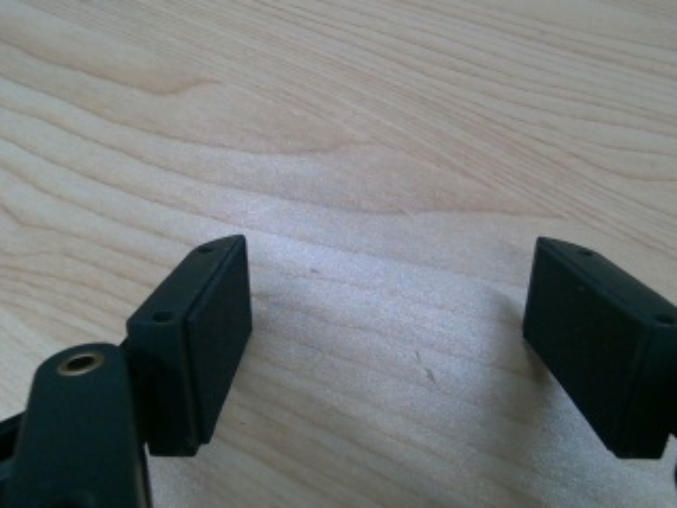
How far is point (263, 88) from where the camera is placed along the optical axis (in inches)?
5.69

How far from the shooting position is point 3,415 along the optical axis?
10.0 cm

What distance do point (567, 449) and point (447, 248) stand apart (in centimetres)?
5.1

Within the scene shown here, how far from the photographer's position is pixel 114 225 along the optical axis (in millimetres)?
122

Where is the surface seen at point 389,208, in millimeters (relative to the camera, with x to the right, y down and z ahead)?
(14, -12, 122)

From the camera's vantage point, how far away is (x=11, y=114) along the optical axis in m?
0.142

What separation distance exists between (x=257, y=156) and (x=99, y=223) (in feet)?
0.147

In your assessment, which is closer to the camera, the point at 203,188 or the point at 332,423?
the point at 332,423

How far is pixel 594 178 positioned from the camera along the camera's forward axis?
126 mm

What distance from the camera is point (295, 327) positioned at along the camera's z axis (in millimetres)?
107

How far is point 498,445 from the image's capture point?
0.094 meters

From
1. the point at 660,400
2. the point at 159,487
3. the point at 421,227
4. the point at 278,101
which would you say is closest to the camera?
the point at 660,400

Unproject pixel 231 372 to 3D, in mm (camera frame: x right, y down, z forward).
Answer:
(-19, 21, 83)

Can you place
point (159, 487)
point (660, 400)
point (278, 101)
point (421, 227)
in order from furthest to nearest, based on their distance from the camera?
point (278, 101) → point (421, 227) → point (159, 487) → point (660, 400)

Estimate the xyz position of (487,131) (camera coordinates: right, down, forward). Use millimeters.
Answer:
(44, -36, 135)

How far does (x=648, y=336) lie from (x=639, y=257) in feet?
0.207

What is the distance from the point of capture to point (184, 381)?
6.5 centimetres

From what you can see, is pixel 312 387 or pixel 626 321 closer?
pixel 626 321

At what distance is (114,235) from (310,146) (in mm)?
57

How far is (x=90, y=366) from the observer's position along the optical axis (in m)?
0.065

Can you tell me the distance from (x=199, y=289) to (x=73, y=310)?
0.057 m

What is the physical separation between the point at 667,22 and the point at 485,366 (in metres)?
0.145

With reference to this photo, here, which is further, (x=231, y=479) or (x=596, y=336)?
(x=231, y=479)
